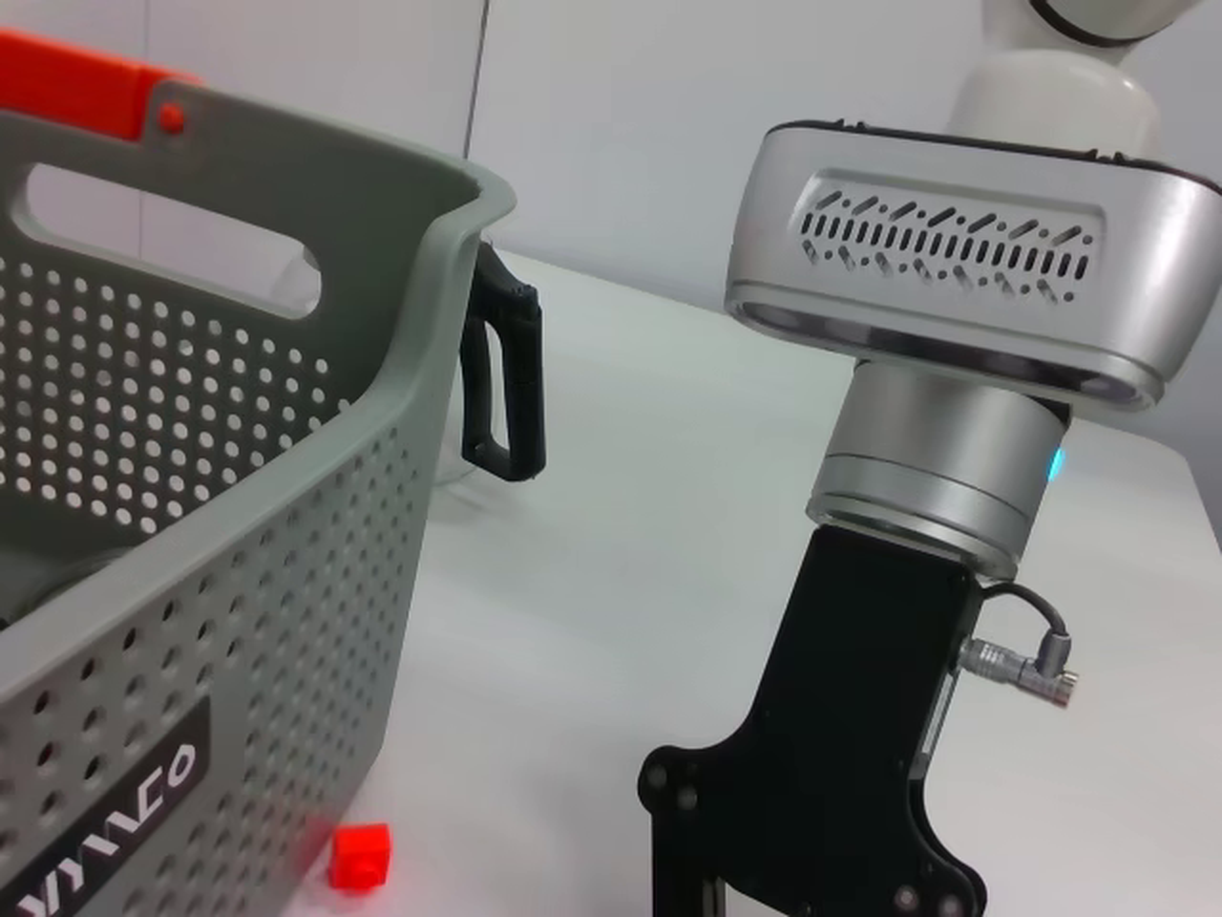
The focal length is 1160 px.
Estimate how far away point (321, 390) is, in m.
0.377
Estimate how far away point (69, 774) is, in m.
0.192
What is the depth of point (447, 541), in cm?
53.1
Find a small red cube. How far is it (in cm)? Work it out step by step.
Position in the image: (358, 845)
Edge pixels: (333, 857), (390, 857)
Size in pixels = 390 − 333 = 57 px
Physical size ≈ 1.6 cm
Depth = focal length × physical size ÷ size in pixels = 1160 × 1.6 ÷ 57 = 32.6 cm
